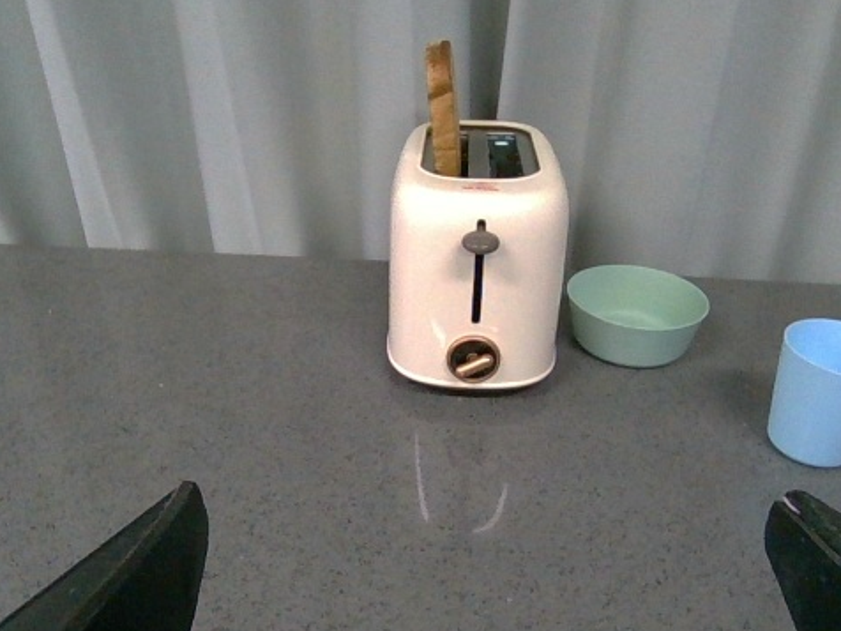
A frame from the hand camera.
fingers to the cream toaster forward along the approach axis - 36.4 cm
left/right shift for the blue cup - 25.9 cm right
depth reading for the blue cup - 46.9 cm
